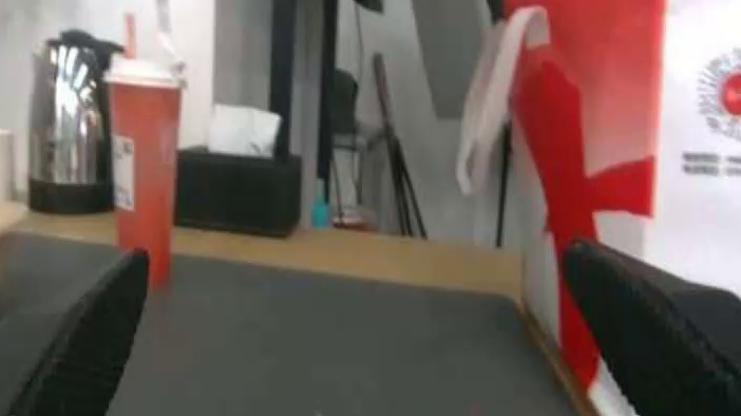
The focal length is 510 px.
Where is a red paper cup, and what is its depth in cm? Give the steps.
Location: (144, 91)
Opposite edges: (114, 172), (175, 172)
Span in the image = 175 - 114 = 61 px
Real span: about 6.5 cm
Depth = focal length * real span / span in the image = 510 * 6.5 / 61 = 54.3 cm
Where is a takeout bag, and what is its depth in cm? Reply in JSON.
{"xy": [650, 62], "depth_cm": 34.3}
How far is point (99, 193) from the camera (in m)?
0.905
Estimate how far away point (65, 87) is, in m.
0.858
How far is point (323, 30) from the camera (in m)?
1.511
